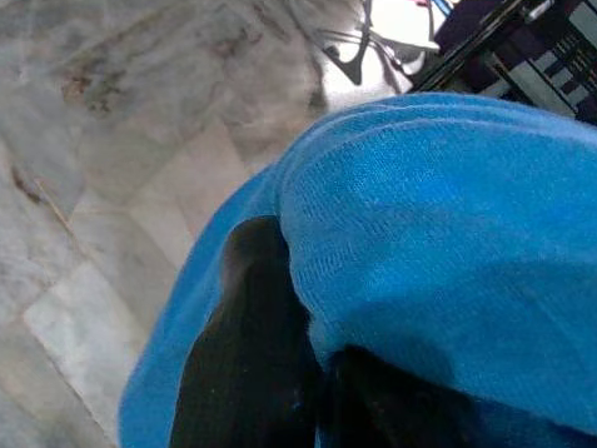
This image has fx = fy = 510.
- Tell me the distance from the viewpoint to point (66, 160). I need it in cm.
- About 90.3 cm.
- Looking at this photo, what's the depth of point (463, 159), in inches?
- About 2.8 in.
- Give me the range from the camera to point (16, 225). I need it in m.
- About 0.797 m.
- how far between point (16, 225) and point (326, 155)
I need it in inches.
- About 33.7 in.
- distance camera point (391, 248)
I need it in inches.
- About 2.5 in.
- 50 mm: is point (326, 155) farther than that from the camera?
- Yes.
